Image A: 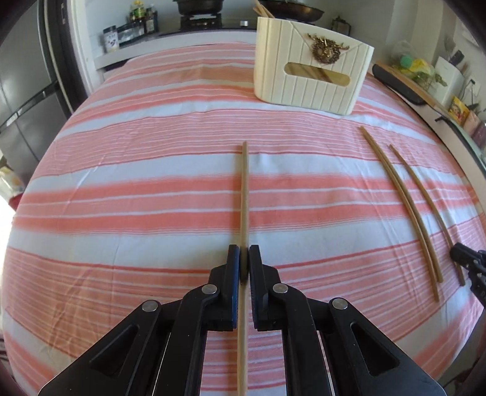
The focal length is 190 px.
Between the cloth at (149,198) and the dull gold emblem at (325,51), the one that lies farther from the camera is the dull gold emblem.
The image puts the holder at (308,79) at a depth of 8 inches.
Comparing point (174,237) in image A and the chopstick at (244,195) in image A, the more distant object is the chopstick at (244,195) in image A.
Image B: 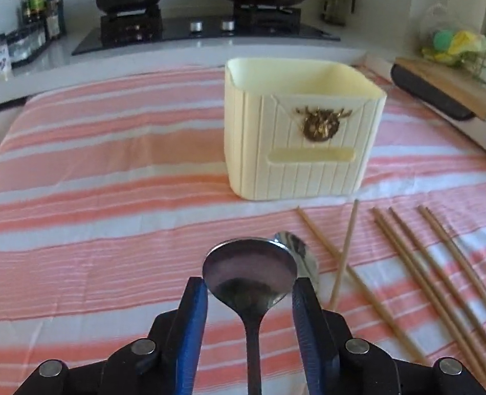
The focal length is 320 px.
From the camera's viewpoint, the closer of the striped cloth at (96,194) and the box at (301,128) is the box.
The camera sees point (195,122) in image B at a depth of 19 inches.
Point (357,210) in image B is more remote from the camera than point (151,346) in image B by 11 inches.
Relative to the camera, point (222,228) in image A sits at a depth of 5 inches.
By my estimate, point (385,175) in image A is 7 inches from the camera.
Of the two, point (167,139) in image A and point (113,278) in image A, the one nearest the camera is point (113,278) in image A.
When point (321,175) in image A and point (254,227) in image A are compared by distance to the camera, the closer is point (254,227) in image A.
